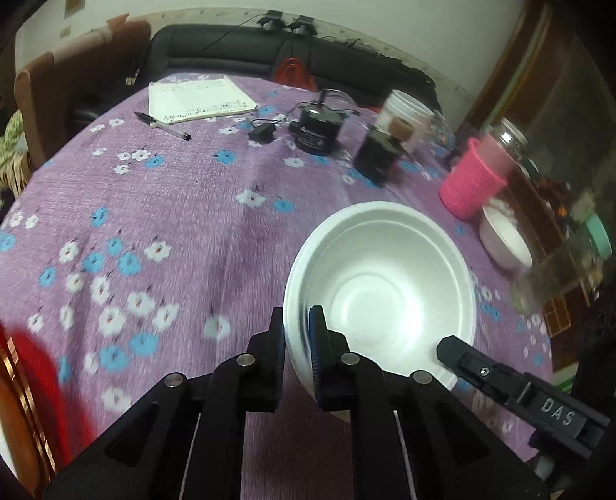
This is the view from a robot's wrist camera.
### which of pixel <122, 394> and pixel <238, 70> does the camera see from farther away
pixel <238, 70>

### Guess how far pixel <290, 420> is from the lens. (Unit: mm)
126 millimetres

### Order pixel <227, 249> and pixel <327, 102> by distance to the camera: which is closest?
pixel <227, 249>

